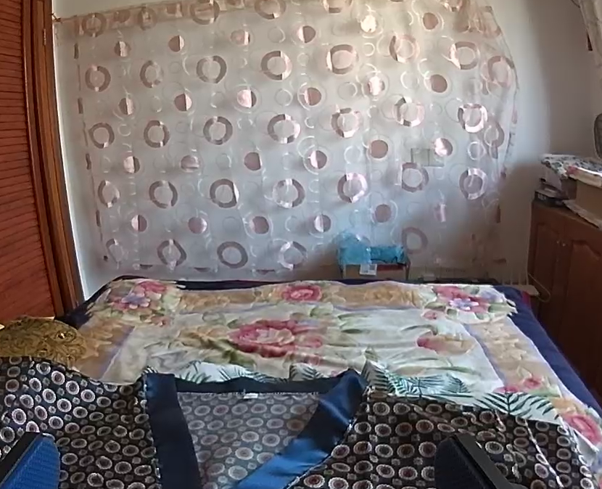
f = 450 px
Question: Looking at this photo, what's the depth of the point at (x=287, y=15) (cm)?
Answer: That's 194.1cm.

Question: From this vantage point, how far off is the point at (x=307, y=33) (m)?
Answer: I'd say 1.958m.

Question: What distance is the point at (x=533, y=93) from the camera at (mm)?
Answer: I'd estimate 1940mm.

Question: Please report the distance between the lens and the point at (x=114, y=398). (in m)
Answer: 0.425m.

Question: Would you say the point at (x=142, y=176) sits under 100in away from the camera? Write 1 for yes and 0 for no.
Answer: 1

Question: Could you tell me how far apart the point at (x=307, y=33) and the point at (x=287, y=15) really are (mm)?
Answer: ~130mm

